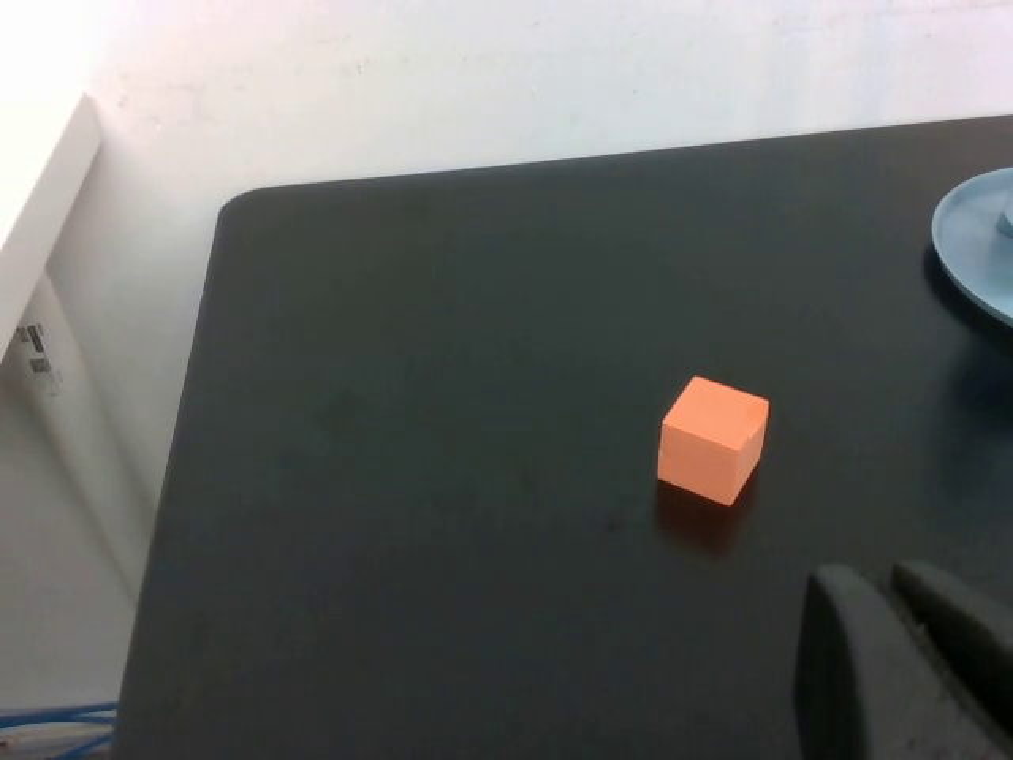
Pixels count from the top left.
The orange cube is roughly 2 inches across.
